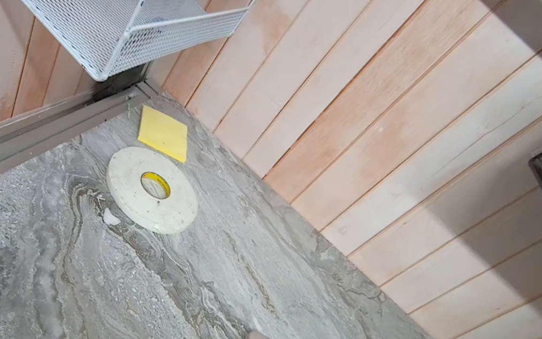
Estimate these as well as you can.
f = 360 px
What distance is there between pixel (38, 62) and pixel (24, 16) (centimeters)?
7

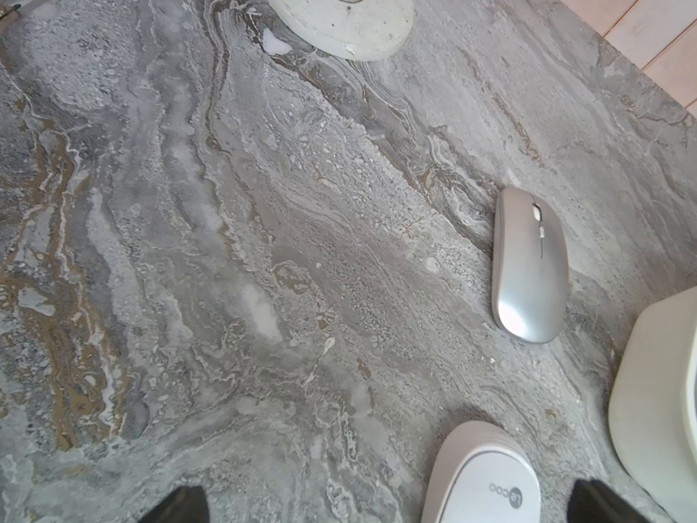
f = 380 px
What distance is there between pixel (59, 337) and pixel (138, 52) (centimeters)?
16

